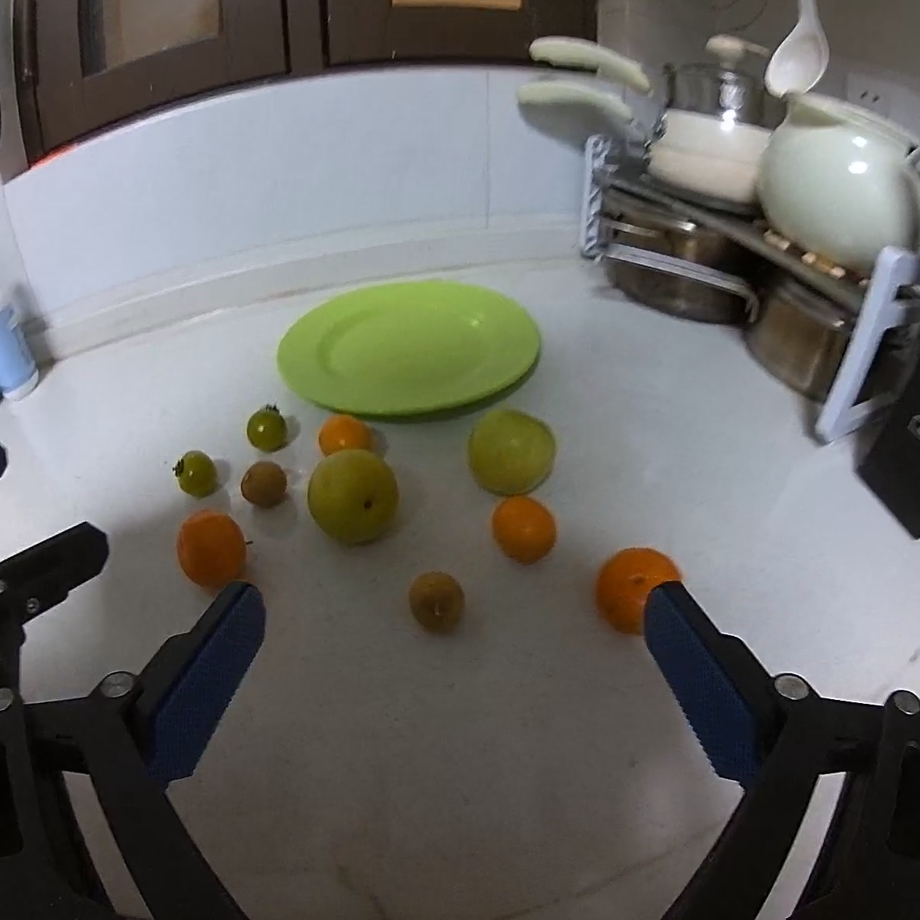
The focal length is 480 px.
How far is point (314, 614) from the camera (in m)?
0.22
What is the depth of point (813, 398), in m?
0.35
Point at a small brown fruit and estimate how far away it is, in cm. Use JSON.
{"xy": [437, 602], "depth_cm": 20.4}
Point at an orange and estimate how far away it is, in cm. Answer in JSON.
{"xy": [634, 589], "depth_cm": 19.3}
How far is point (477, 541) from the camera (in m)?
0.25
